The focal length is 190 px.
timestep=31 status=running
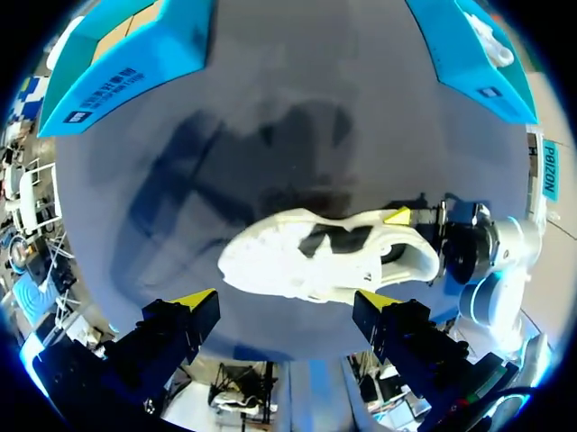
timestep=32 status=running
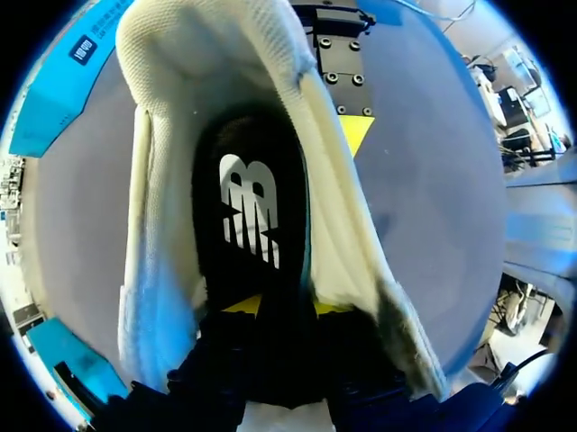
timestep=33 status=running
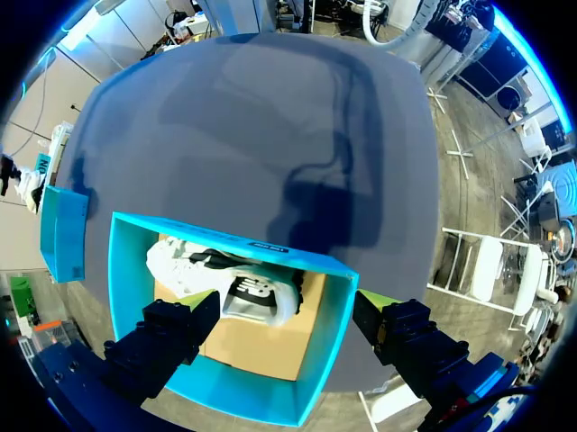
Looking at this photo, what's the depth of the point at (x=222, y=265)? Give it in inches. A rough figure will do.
10 inches
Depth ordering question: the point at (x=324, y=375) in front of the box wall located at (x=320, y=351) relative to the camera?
Yes
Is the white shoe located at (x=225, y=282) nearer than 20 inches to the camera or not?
Yes
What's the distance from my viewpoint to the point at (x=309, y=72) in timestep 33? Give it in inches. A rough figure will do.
15 inches
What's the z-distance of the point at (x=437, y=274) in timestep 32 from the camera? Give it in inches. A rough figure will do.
5 inches
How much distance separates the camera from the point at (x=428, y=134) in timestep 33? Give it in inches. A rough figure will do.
14 inches
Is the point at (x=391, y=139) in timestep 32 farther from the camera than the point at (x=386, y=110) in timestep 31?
No
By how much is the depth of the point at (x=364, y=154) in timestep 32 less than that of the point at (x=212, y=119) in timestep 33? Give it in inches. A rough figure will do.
9 inches
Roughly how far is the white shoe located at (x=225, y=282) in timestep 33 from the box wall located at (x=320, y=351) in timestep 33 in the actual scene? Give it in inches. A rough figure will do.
7 inches
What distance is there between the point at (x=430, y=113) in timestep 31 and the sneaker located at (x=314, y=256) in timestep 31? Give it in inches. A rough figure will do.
12 inches
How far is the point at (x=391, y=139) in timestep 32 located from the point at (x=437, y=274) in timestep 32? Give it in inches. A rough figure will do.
5 inches
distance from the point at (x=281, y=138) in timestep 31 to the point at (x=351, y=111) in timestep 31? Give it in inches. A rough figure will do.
4 inches
